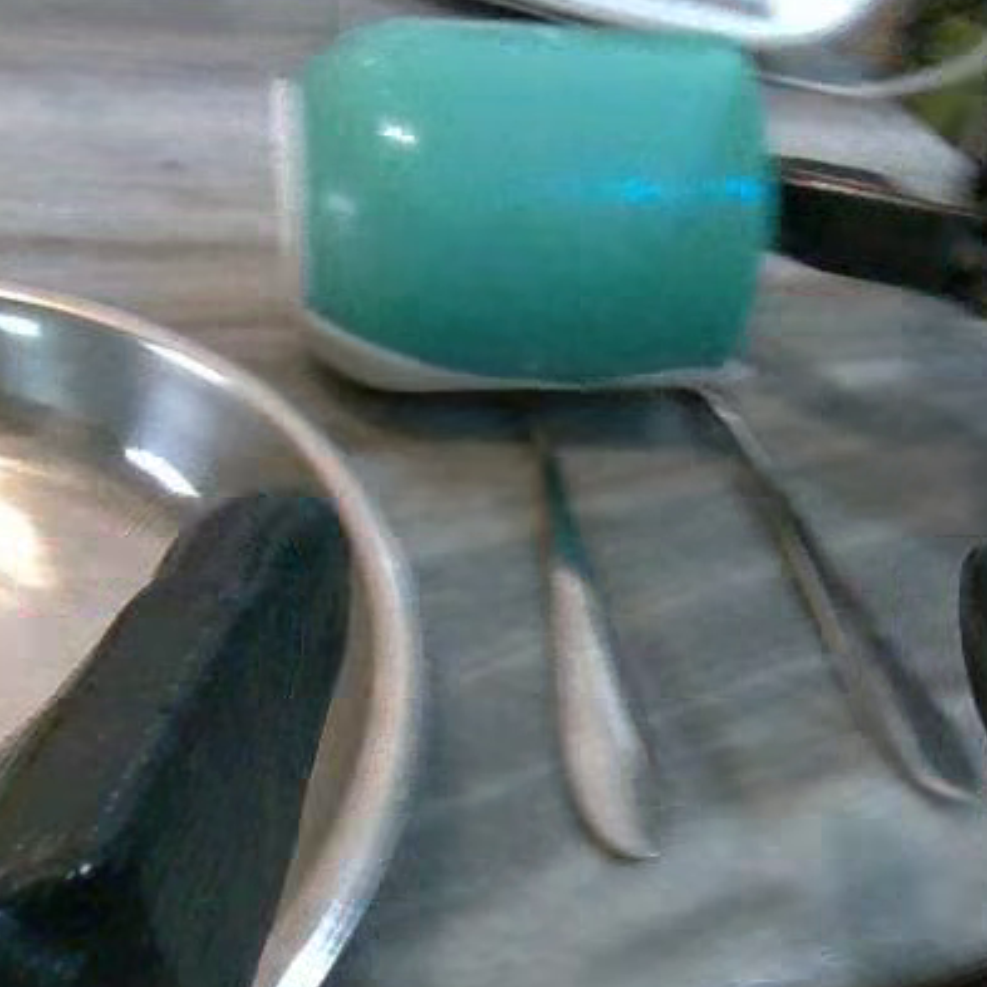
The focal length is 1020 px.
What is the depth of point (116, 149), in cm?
29.1
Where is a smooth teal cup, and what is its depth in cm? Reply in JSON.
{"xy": [533, 207], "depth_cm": 20.3}
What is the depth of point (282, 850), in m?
0.083
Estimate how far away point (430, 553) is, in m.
0.210
